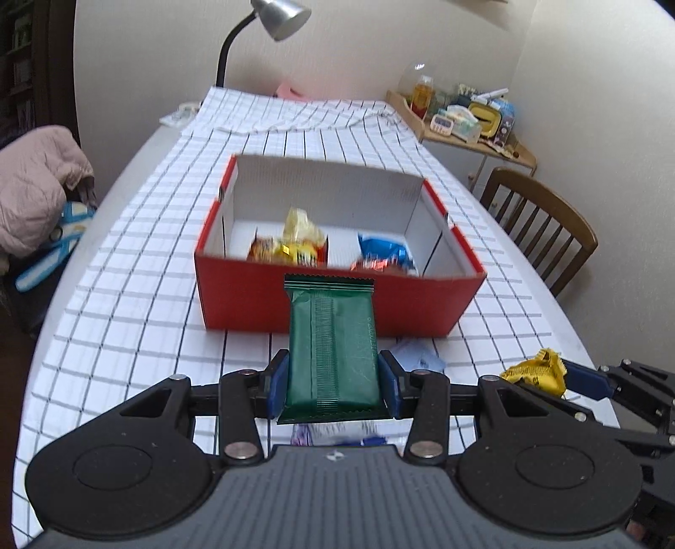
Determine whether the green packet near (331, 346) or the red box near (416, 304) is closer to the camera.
green packet
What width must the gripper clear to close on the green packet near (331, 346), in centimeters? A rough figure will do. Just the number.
4
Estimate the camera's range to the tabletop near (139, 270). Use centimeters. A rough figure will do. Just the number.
35
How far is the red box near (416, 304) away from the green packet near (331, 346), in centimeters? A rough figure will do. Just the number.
18
